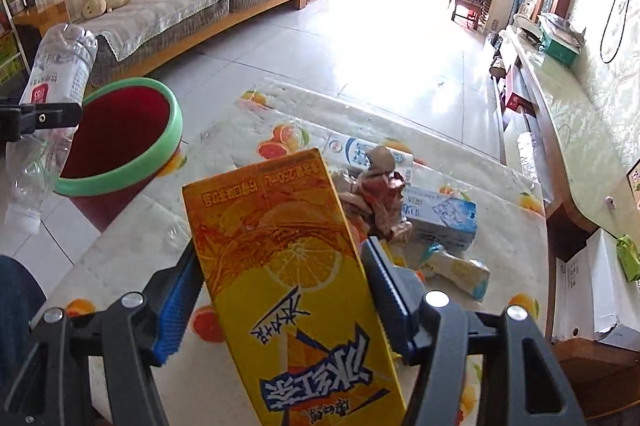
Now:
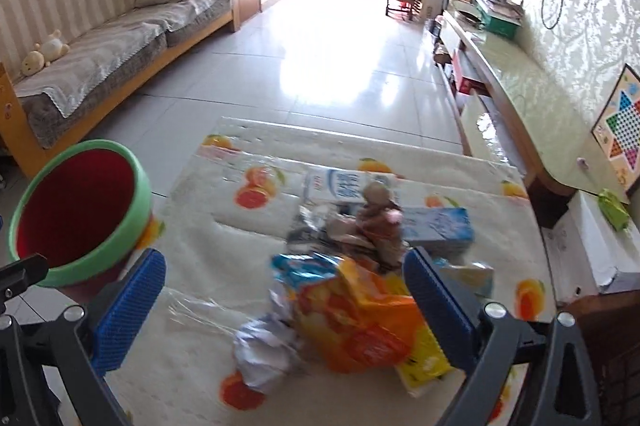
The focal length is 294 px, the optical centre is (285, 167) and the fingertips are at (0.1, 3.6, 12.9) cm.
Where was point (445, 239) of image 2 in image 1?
[446, 226]
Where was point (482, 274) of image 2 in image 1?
[477, 273]
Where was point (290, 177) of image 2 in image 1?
[314, 139]
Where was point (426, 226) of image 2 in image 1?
[430, 209]
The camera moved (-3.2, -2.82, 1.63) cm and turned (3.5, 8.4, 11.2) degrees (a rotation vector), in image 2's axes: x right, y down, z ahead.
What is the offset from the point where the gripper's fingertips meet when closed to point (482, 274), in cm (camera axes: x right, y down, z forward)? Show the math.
In image 1: (477, 273)
Lens distortion: too large to triangulate
Estimated depth ≈ 24.7 cm
Right of the camera ≈ 21.2 cm
Down from the camera ≈ 11.5 cm
Offset = (right, down, depth) - fingertips = (21.2, 11.5, 24.7) - (0.1, 3.6, 12.9) = (21.1, 7.9, 11.8) cm
Would closing now pinch that exact spot? no
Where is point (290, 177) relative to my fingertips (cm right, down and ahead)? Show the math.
In image 1: (314, 139)
Lens distortion: small
Without the rotation = (314, 139) rotated by (-3.5, -8.4, -11.2) degrees = (267, 156)
Parallax in x = 267 - 290 = -23 px
Pixels from centre = 267 - 285 = -18 px
Depth = (focal length × move right - pixels from centre × move ahead) / parallax = (294 × (-3.2) - (-18) × 1.63) / (-23) = (-940.8 - (-29.34)) / (-23) = -911.46 / (-23) = 39.6 cm
Right of the camera = (x - centre x) × depth / focal length = (290 - 285) × 39.6 / 294 = 0.7 cm
Down from the camera = (y - centre y) × depth / focal length = (177 - 167) × 39.6 / 294 = 1.3 cm
Offset = (right, down, depth) - fingertips = (0.7, 1.3, 39.6) - (0.1, 3.6, 12.9) = (0.6, -2.3, 26.7) cm
Would closing now pinch that exact spot? no
